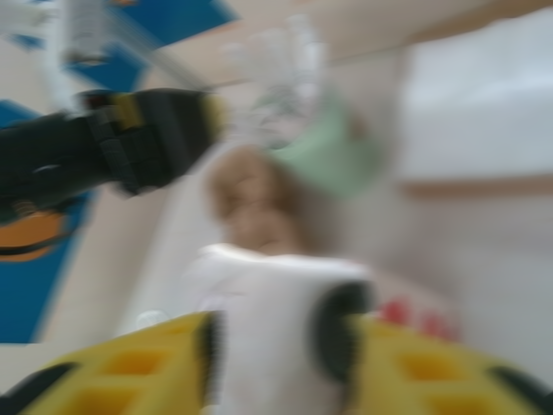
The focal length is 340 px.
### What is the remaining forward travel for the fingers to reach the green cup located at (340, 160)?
31.4 centimetres.

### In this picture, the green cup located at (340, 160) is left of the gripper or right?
Right.

